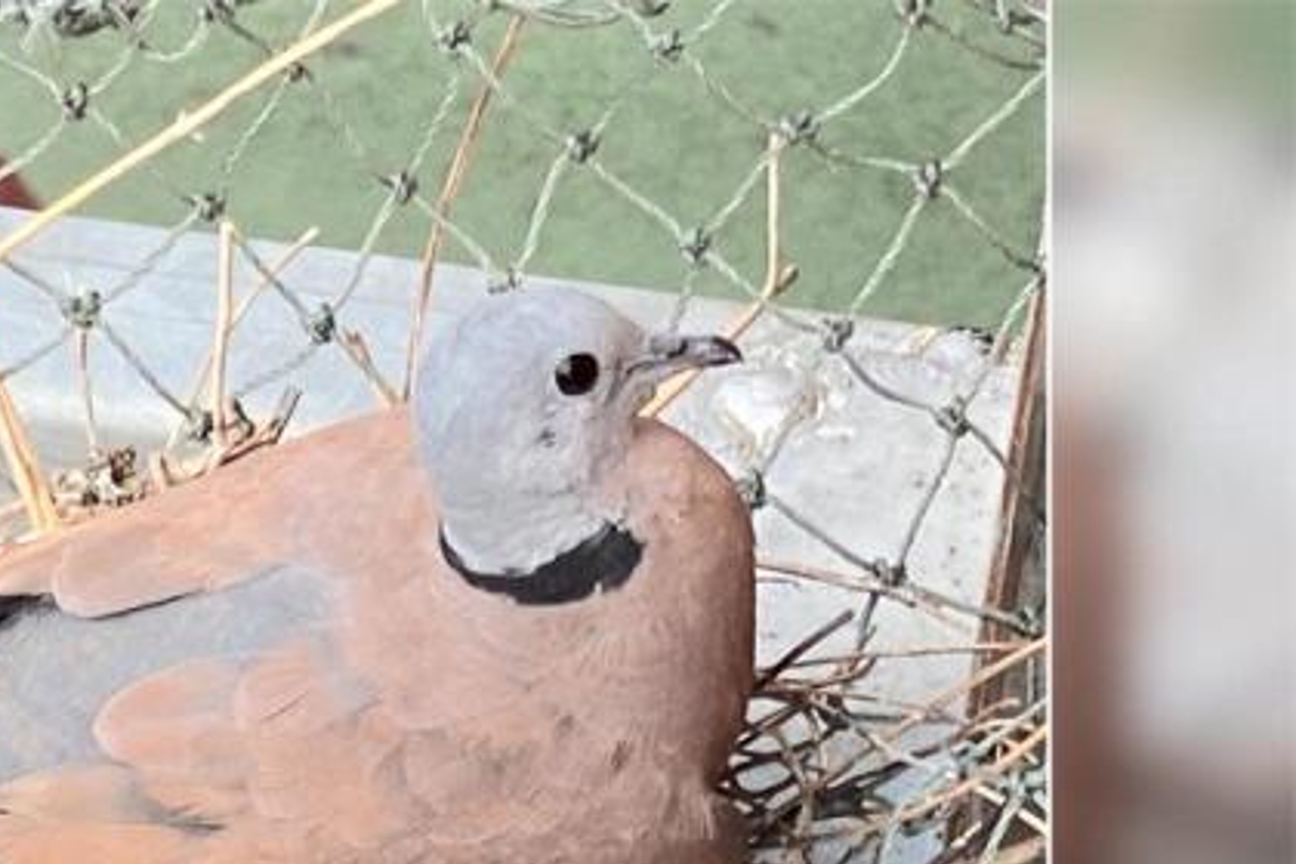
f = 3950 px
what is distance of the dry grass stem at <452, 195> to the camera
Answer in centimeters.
53 cm
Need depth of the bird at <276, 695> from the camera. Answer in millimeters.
505 mm
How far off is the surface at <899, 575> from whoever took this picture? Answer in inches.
21 in
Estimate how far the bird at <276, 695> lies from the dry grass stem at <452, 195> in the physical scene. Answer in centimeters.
8 cm
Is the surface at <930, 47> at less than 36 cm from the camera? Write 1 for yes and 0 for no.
0
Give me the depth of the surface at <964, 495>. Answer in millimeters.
526 mm
